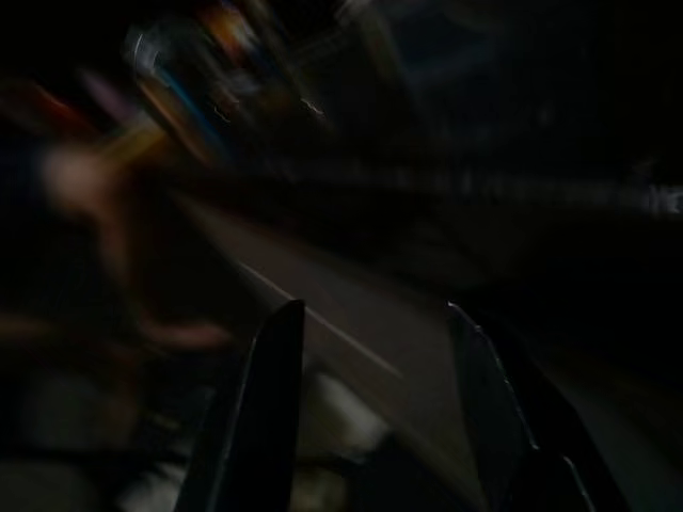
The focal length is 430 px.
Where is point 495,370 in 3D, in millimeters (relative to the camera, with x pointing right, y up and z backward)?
(29, -23, -80)

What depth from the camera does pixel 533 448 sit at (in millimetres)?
66

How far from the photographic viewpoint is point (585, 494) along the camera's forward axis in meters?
0.06

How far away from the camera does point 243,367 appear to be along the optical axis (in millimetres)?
79

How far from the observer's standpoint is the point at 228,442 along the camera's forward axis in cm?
6.5

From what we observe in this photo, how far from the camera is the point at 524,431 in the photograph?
69mm

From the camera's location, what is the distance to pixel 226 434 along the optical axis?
0.220ft

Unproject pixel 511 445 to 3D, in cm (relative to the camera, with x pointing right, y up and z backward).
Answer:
(2.9, -3.3, -7.2)

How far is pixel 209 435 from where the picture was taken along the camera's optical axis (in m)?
0.07

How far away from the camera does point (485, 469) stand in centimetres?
8.1

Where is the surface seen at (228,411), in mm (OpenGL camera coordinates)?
(-19, -27, -71)

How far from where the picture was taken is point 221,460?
0.209 ft
